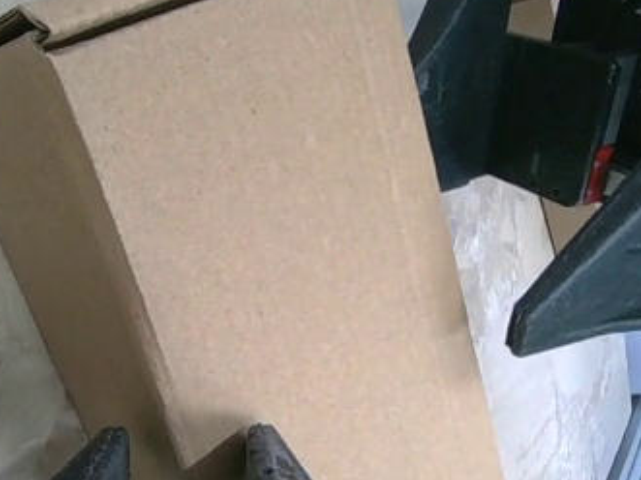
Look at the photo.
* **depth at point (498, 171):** 0.283 metres
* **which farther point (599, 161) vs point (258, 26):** Point (599, 161)
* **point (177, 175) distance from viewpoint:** 0.131 metres
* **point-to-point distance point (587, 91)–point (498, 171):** 0.044 metres
